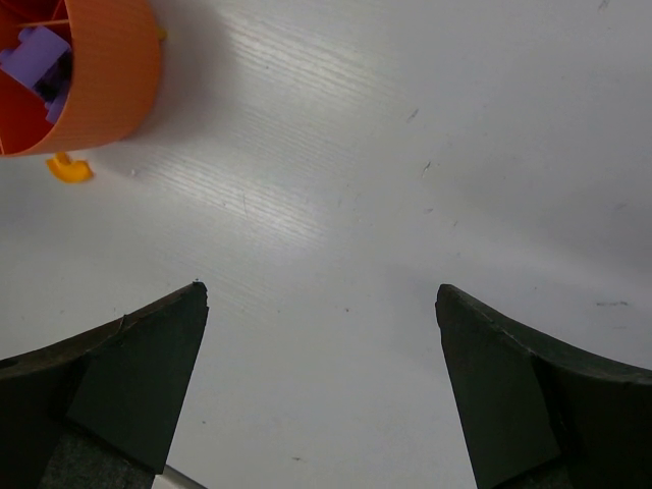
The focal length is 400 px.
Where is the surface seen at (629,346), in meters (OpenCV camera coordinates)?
(0.197, 0.070, 0.264)

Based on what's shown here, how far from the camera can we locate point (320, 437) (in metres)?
0.350

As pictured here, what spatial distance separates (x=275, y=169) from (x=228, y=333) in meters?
0.150

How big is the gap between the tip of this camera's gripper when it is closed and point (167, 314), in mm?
54

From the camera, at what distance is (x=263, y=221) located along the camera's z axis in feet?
1.036

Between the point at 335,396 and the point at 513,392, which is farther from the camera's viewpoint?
the point at 335,396

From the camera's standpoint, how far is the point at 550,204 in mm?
258

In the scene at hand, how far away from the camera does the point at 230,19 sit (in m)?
0.286

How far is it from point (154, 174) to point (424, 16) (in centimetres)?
23.9

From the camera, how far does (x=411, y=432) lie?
0.324 metres

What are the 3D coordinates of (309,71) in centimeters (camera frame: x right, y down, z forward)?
(-1.7, -11.9, 28.0)

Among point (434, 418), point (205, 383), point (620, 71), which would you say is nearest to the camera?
point (620, 71)

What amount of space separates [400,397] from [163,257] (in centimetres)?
23.3

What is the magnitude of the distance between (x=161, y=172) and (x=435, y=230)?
22.5 centimetres

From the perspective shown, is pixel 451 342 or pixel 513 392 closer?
pixel 513 392

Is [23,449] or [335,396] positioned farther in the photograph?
[335,396]

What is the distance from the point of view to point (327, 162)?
291 millimetres

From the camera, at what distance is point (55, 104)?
0.246 meters

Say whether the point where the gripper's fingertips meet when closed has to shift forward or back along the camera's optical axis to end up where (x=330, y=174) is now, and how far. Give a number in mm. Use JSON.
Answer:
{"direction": "forward", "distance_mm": 143}

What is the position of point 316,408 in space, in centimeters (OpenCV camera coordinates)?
(-1.5, 14.2, 34.3)

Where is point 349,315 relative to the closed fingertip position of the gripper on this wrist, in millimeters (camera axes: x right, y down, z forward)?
(18, 38, 165)

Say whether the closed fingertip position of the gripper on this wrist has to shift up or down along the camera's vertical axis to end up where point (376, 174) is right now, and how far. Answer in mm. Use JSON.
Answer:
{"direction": "up", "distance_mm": 66}

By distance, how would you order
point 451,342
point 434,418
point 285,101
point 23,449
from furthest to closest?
point 434,418, point 285,101, point 451,342, point 23,449

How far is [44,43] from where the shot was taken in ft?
0.685

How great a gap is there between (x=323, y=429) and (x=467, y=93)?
11.39 inches

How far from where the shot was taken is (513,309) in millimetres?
279

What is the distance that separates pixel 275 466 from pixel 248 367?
0.102 meters
